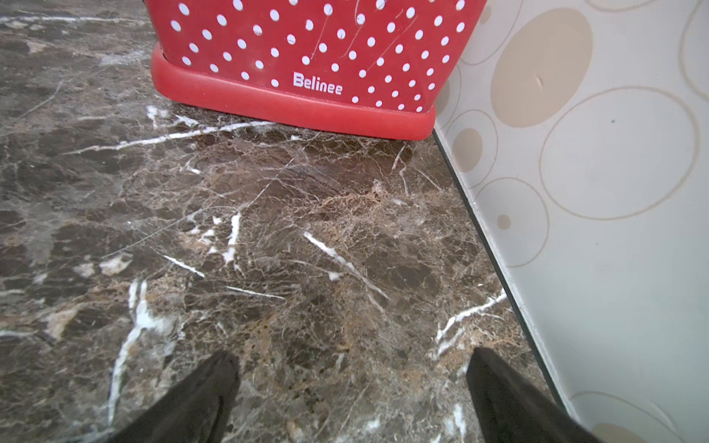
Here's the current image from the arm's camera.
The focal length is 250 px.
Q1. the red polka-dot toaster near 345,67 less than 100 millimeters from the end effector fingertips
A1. No

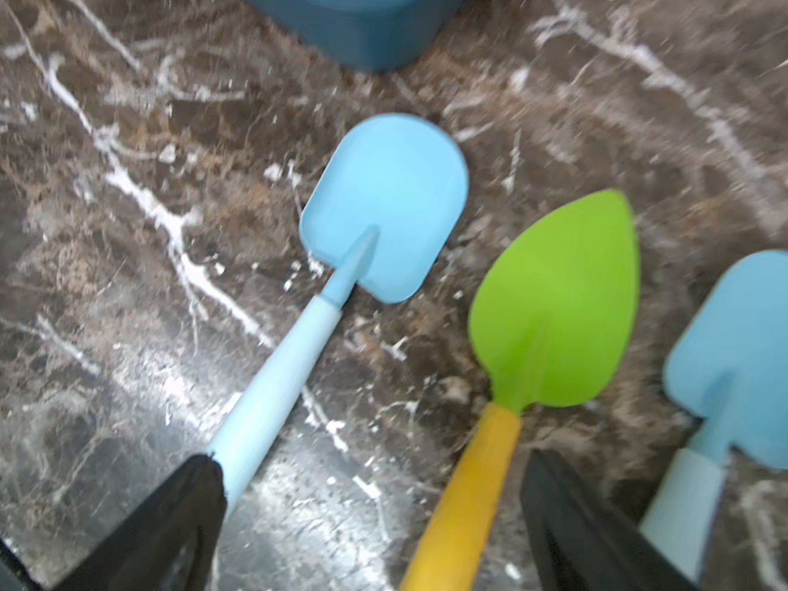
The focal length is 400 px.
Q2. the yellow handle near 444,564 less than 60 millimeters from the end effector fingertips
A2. No

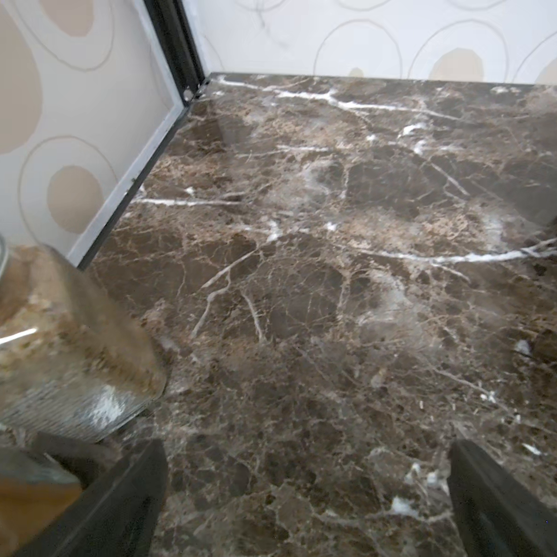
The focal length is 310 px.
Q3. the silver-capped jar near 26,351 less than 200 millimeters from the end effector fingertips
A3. Yes

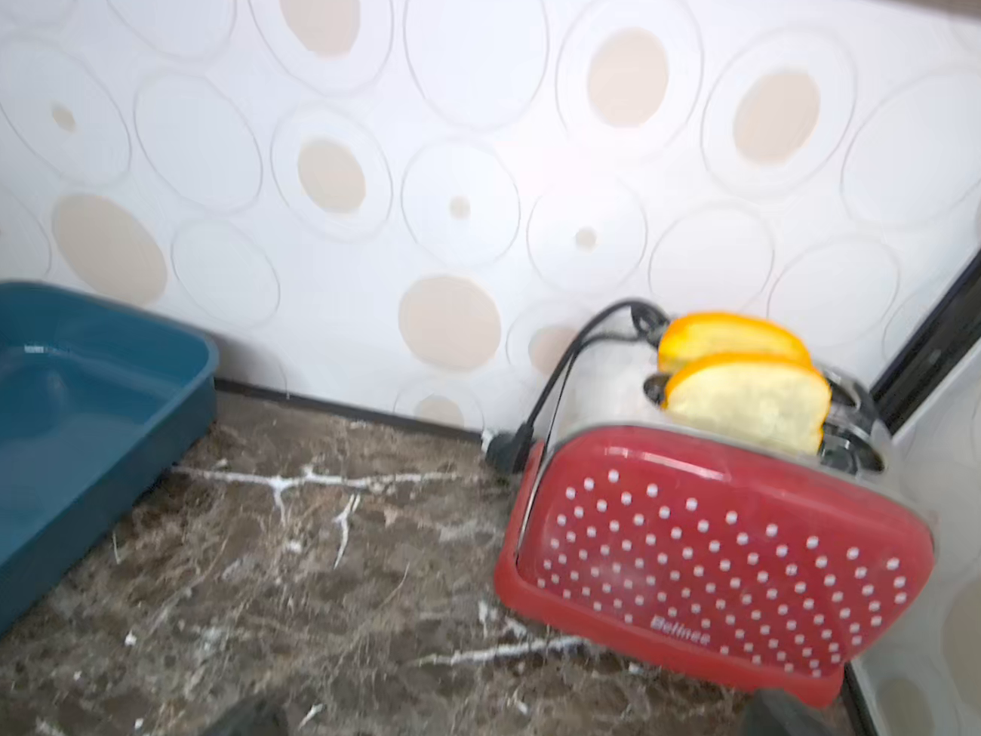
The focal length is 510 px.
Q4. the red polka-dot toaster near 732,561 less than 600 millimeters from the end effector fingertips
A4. Yes

